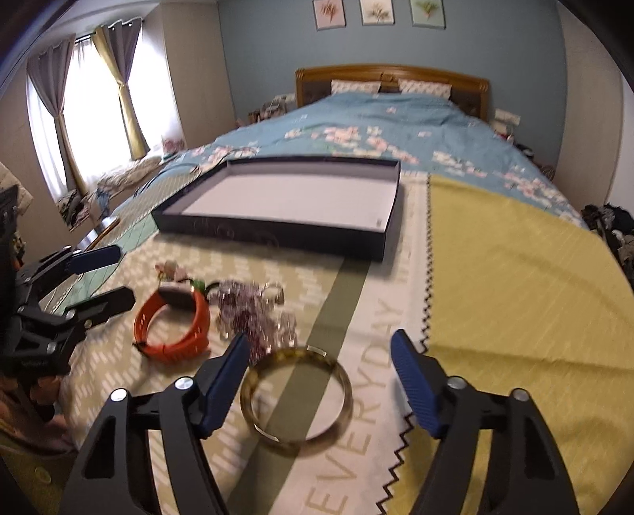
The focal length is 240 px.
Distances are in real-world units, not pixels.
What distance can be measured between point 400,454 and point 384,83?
2331 mm

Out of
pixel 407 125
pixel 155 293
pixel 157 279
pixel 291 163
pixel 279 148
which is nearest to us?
pixel 155 293

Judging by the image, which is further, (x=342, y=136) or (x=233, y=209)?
(x=342, y=136)

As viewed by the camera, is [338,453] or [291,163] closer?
[338,453]

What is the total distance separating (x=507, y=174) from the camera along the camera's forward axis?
586mm

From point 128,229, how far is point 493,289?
486mm

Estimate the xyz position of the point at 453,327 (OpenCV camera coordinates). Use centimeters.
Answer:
(9.1, 3.6, 14.3)

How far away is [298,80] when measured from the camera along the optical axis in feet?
6.042

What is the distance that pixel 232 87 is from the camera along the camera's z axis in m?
2.147

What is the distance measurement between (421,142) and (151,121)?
8.581 feet

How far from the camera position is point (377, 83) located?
5.135 ft

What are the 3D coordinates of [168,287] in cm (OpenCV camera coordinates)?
(-11.8, 1.0, 16.6)

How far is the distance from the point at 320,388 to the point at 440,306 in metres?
0.101

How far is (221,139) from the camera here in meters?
1.133

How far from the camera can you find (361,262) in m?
0.199

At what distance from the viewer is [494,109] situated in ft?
4.371

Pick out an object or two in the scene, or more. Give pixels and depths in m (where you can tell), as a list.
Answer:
- orange wristband watch [174, 324]: 0.168 m
- white floor [293, 202]: 0.286 m
- amber bangle [295, 396]
- yellow cloth [515, 285]: 0.159 m

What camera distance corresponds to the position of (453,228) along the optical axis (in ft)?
0.733
